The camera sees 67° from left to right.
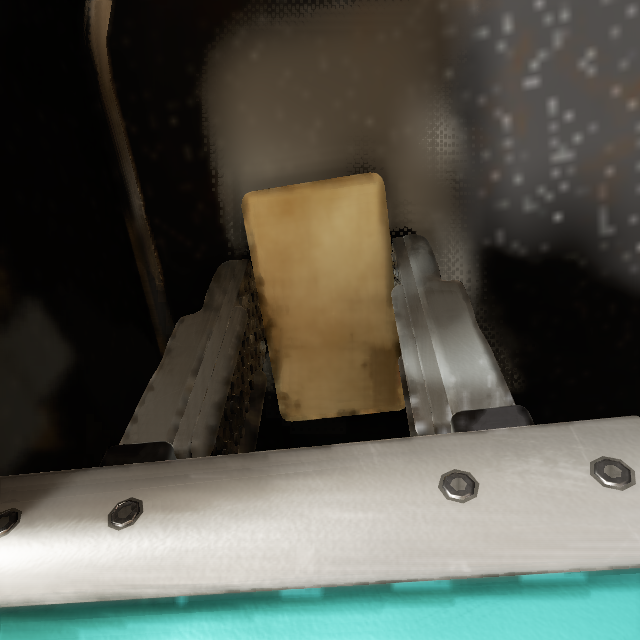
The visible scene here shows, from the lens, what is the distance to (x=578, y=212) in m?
0.150

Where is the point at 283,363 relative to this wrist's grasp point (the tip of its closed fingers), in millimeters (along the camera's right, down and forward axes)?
(-14, 24, 0)

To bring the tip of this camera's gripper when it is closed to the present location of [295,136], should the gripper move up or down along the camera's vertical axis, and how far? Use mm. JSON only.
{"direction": "up", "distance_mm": 46}

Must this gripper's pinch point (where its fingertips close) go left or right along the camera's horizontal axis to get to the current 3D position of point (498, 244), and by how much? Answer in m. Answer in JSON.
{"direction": "right", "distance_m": 0.055}

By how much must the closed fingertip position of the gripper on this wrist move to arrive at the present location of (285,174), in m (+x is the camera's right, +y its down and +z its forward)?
(-0.013, -0.036, 0.000)

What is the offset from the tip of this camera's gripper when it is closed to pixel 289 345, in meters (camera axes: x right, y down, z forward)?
(-0.012, 0.018, -0.002)

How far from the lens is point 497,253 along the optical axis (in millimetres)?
155

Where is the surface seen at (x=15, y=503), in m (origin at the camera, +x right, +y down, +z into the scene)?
(-0.043, 0.026, 0.069)

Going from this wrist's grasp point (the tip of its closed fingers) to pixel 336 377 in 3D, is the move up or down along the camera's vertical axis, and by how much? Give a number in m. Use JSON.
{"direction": "down", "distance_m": 0.028}

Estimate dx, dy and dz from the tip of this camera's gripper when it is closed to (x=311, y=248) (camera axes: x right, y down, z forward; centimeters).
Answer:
(-0.5, -1.1, -1.0)

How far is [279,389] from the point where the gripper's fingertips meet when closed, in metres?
0.036

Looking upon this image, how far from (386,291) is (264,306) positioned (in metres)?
0.037

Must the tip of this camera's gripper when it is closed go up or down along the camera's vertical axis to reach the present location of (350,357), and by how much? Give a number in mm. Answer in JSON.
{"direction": "down", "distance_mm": 22}

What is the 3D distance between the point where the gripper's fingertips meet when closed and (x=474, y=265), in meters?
0.048

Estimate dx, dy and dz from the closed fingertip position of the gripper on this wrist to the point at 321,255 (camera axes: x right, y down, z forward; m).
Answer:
(-0.002, -0.009, -0.010)

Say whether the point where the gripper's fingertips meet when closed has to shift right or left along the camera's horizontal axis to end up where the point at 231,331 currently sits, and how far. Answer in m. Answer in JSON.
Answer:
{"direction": "left", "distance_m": 0.023}

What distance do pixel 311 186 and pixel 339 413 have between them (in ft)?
0.234

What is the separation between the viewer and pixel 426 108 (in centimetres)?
14.6

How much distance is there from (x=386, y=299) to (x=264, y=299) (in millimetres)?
37

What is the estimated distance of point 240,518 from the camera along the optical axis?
0.061 meters
